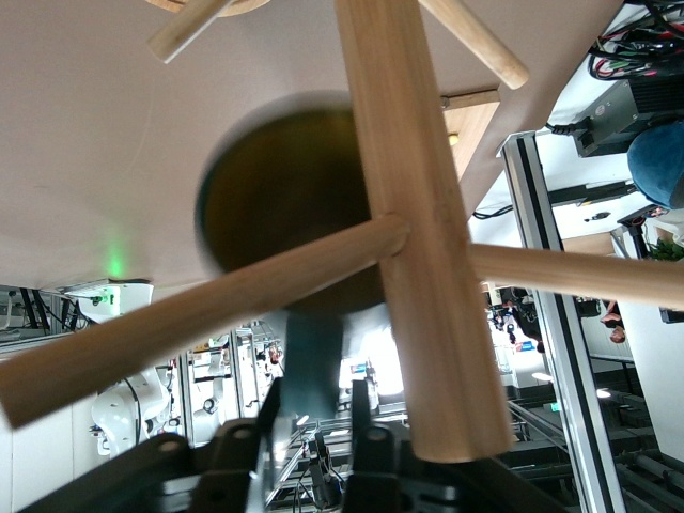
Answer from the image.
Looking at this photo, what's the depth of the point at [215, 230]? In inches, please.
5.6

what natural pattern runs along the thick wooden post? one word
grain

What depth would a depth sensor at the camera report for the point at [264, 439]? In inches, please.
4.7

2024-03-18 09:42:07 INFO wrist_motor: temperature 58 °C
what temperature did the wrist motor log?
the wrist motor logged 58 °C.

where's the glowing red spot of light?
the glowing spot is actually green, and it's over on the left side of the photo.

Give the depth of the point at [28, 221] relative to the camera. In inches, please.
25.6

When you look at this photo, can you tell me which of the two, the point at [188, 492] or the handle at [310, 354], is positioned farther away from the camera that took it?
handle at [310, 354]

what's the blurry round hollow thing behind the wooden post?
a mug or cup

